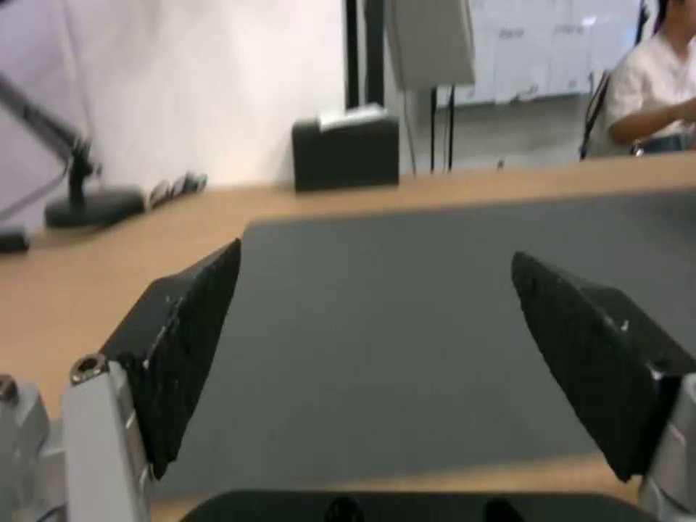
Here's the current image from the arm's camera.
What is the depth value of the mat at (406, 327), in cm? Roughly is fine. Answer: approximately 28 centimetres
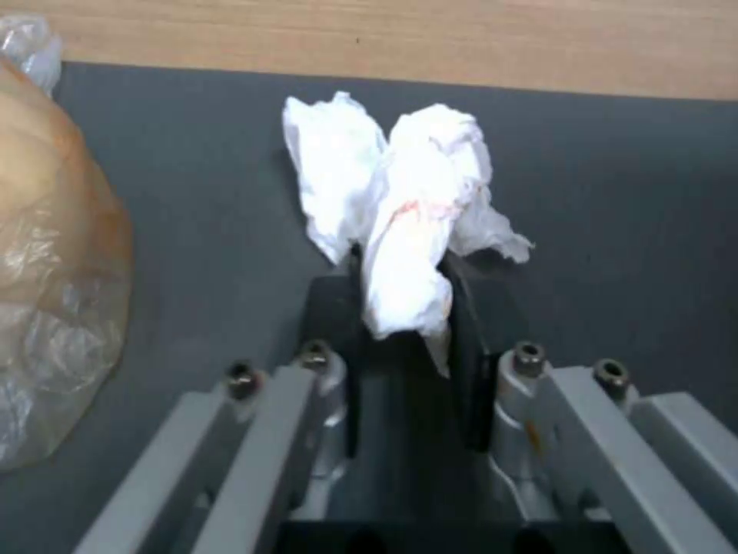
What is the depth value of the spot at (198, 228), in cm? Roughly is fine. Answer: approximately 13 centimetres
